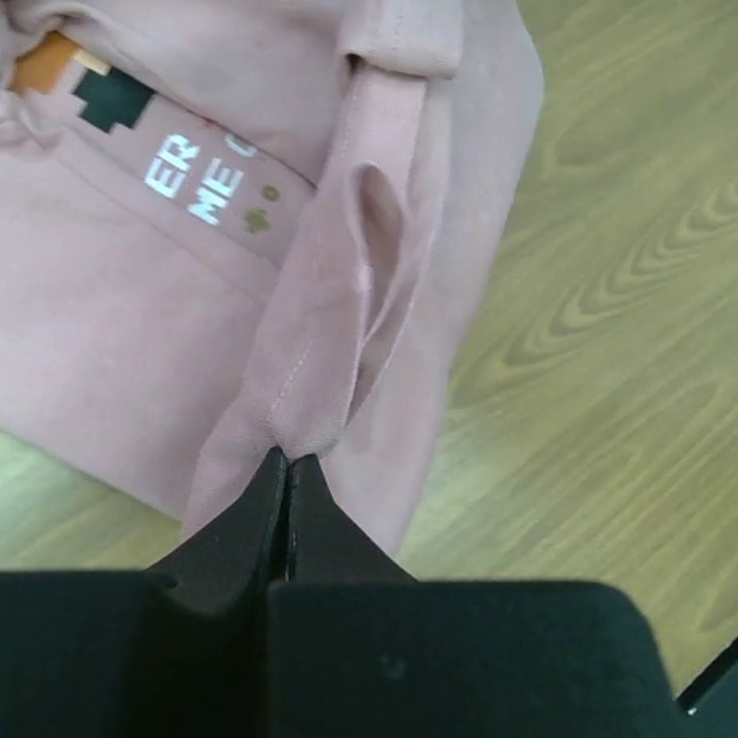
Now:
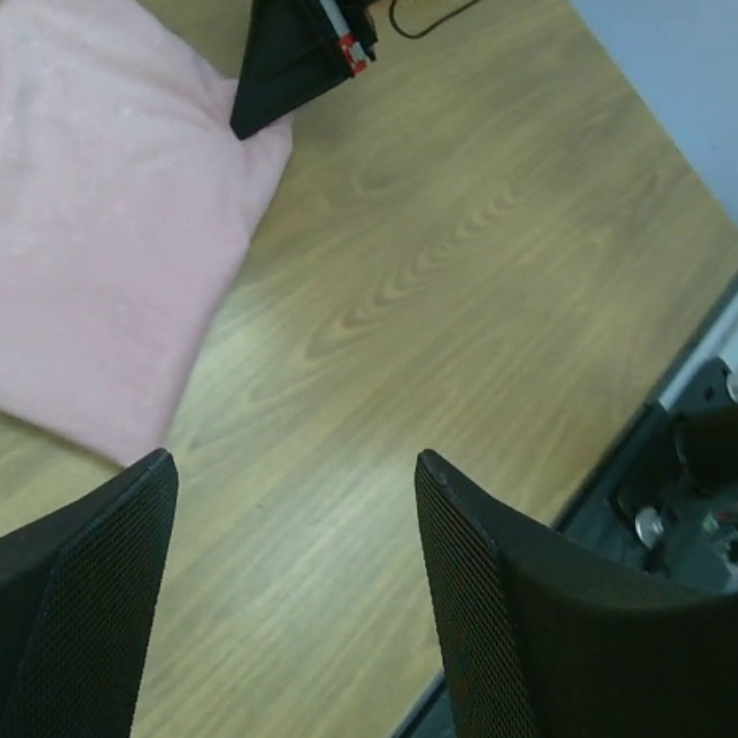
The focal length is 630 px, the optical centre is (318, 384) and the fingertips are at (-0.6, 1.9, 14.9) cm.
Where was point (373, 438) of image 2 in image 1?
[531, 508]
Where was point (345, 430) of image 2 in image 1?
[498, 497]
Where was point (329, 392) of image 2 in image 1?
[480, 451]
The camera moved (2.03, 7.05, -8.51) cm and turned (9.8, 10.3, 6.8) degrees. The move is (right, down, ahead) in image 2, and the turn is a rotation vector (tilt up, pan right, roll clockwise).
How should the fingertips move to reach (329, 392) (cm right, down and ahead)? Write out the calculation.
Match in image 1: (480, 451)
Lens distortion: small
Without the rotation = (480, 451) rotated by (-9.8, -10.3, -6.8) degrees = (380, 546)
Shift in y = 546 - 392 = 154 px
Pixels from centre = 546 - 384 = 162 px
Depth = (focal length * move down - pixels from centre * move ahead) / shift = (630 * 7.05 - 162 * (-8.51)) / 154 = (4441.5 - (-1378.62)) / 154 = 5820.12 / 154 = 37.8 cm
Right of the camera = (x - centre x) * depth / focal length = (329 - 318) * 37.8 / 630 = 0.7 cm
Down from the camera = (y - centre y) * depth / focal length = (392 - 384) * 37.8 / 630 = 0.5 cm
Offset = (right, down, depth) - fingertips = (0.7, 0.5, 37.8) - (-0.6, 1.9, 14.9) = (1.3, -1.4, 22.9) cm
Between the fingers? no
